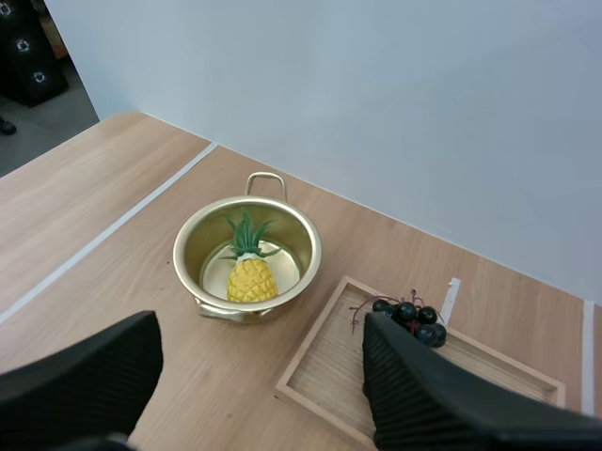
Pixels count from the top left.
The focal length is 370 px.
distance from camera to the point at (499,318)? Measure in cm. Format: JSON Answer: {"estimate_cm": 45.2}
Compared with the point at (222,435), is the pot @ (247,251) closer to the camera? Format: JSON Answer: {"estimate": false}
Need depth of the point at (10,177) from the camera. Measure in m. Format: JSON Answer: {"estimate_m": 0.566}
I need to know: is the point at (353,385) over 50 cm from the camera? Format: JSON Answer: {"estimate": false}
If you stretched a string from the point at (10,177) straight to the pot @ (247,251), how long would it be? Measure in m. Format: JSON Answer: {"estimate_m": 0.427}
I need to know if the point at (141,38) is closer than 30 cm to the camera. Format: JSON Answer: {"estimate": false}
